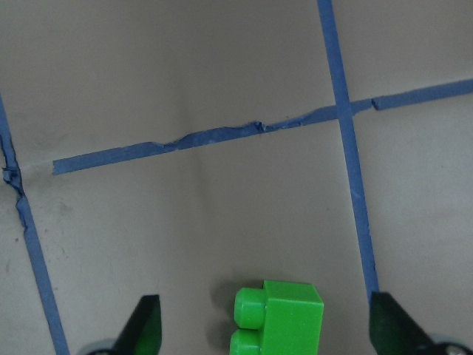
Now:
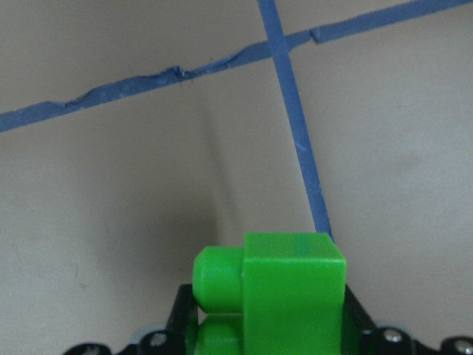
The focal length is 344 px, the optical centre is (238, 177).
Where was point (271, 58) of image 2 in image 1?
[337, 120]
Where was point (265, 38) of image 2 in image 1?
[334, 103]
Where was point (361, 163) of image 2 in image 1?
[406, 212]
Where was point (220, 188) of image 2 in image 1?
[284, 223]
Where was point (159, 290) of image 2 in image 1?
[224, 305]
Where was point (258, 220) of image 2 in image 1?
[313, 253]
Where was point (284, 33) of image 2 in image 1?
[350, 100]
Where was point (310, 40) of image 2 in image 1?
[372, 107]
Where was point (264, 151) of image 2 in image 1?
[324, 196]
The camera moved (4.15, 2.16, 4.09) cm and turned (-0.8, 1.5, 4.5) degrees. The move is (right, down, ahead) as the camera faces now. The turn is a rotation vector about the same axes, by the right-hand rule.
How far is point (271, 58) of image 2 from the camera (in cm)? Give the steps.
Match in image 1: (337, 120)
Lens distortion: small
Without the rotation = (337, 120) rotated by (0.8, -1.5, -4.5) degrees = (323, 108)
Disparity in x = 323 - 271 = 52 px
Pixels from centre = 323 - 238 = 85 px
Depth = (focal length × move right - pixels from centre × move ahead) / disparity = (344 × 4.15 - 85 × 4.09) / 52 = (1427.6 - 347.65) / 52 = 1079.95 / 52 = 20.8 cm
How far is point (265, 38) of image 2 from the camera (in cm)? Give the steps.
Match in image 1: (334, 103)
Lens distortion: small
Without the rotation = (334, 103) rotated by (0.8, -1.5, -4.5) degrees = (318, 92)
Disparity in y = 92 - 38 = 54 px
Pixels from centre = 92 - 177 = -85 px
Depth = (focal length × move down - pixels from centre × move ahead) / disparity = (344 × 2.16 - (-85) × 4.09) / 54 = (743.04 - (-347.65)) / 54 = 1090.69 / 54 = 20.2 cm
